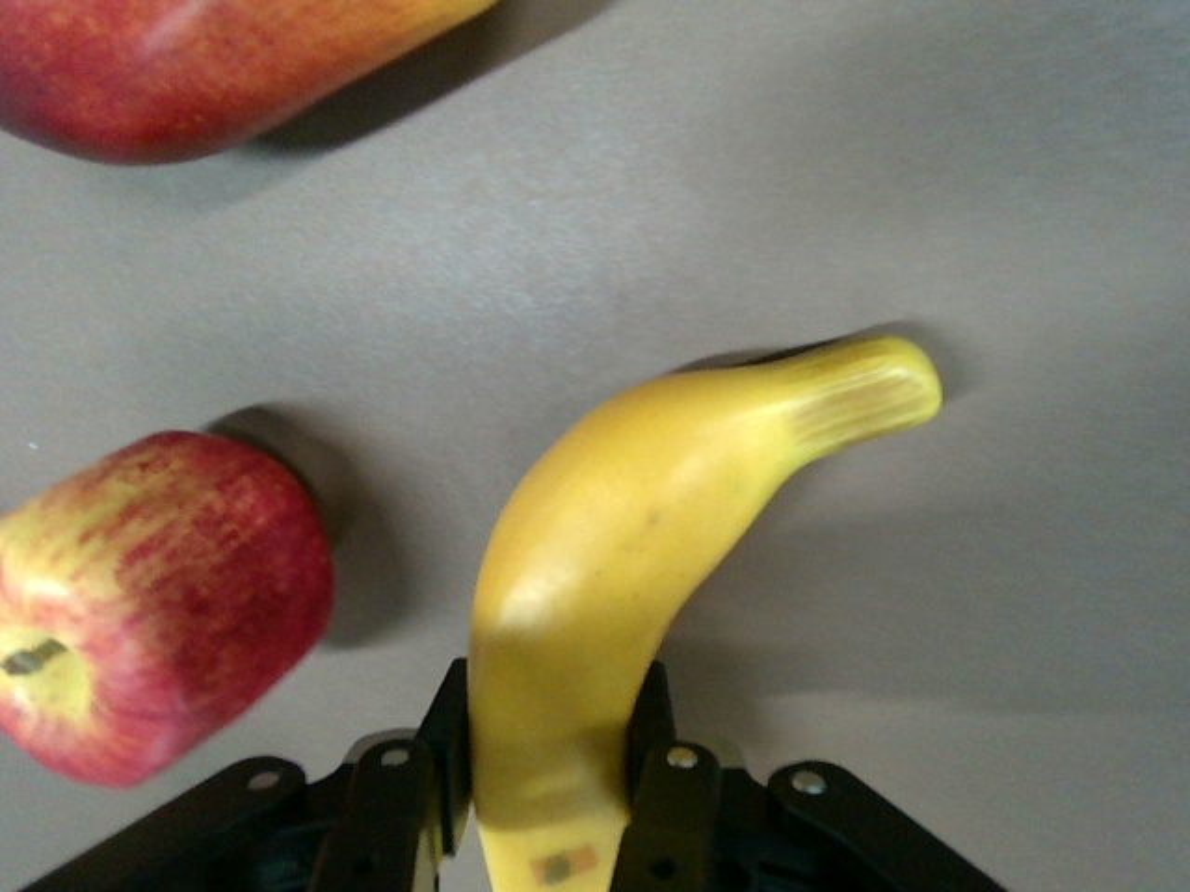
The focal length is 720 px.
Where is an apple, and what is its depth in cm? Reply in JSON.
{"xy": [168, 575], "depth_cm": 13.8}
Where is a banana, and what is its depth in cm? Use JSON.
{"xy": [655, 484], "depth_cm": 12.0}
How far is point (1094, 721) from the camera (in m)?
0.146
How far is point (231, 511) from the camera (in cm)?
15.3
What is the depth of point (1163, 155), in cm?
11.2
